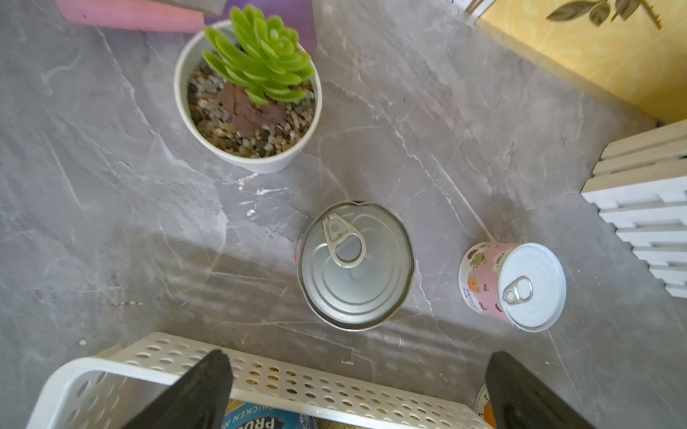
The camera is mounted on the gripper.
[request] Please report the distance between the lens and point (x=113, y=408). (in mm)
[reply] 205 mm
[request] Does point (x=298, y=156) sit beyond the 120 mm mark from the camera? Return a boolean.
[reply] true
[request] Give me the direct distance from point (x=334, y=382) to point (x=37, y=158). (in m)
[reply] 0.301 m
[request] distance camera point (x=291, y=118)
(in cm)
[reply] 19.8 cm
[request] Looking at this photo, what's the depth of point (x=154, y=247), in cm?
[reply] 24.1 cm
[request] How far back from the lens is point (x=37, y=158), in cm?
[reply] 22.9 cm
